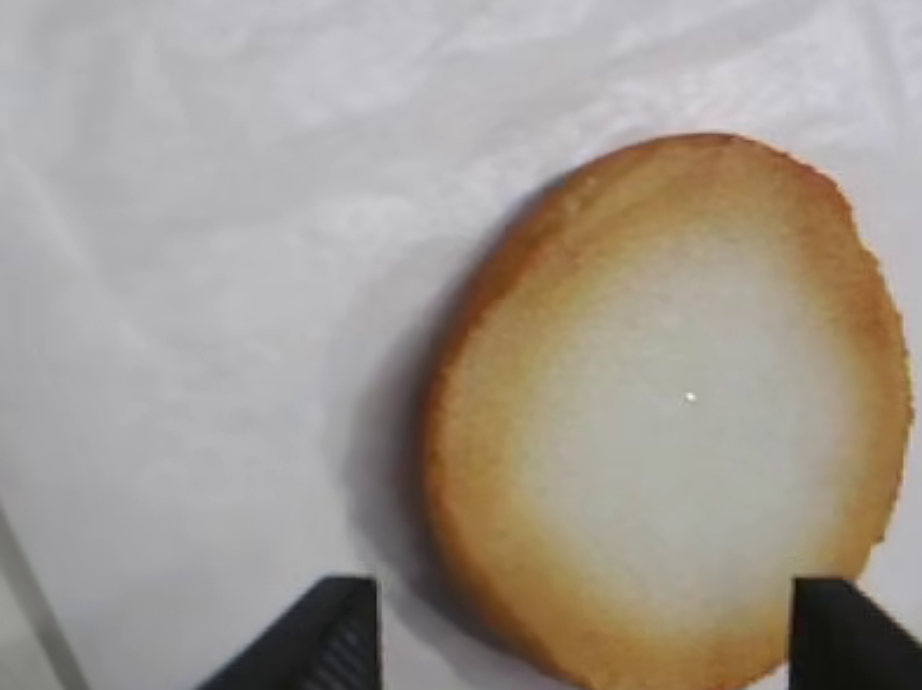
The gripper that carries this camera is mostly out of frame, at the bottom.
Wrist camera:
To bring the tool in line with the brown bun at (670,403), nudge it right.
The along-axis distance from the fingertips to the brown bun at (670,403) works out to 76 mm.
